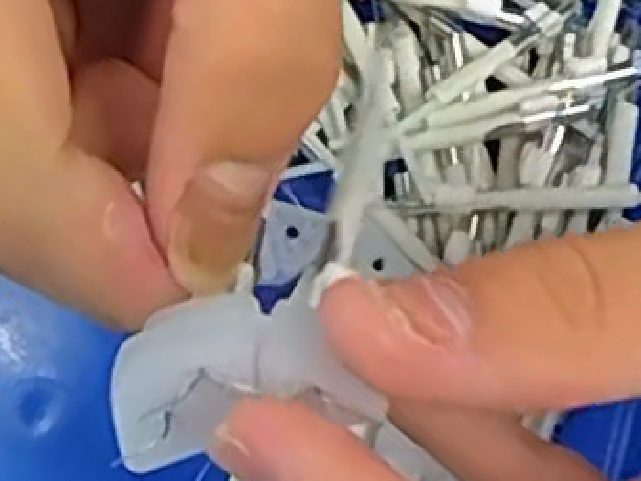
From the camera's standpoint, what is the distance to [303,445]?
0.421 feet

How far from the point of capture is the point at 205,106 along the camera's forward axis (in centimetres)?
13.2

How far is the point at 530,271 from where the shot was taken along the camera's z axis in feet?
0.437

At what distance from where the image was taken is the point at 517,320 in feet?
0.424

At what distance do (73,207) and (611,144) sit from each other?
0.543 ft

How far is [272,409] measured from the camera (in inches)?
5.17

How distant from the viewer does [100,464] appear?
245mm

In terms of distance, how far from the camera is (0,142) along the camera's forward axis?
0.398 ft

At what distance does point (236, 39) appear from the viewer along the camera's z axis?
0.420 ft

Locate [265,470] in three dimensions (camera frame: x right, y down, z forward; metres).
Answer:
(-0.007, 0.026, 0.129)

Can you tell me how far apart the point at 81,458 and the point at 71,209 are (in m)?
0.132

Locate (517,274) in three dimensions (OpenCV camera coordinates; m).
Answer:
(0.022, 0.004, 0.133)

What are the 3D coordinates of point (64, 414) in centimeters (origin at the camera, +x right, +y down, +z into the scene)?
(-5.8, 4.0, 24.8)

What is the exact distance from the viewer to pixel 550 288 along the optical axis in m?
0.132
